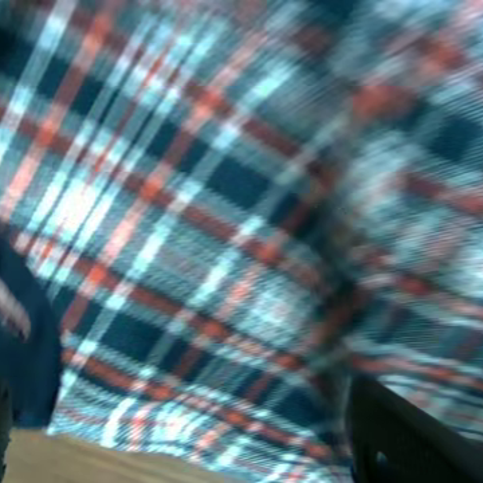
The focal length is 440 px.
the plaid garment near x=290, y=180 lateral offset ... 39 mm to the right.
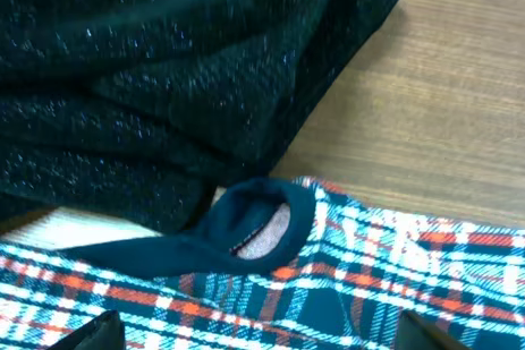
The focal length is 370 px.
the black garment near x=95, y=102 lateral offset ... 66 mm to the left.
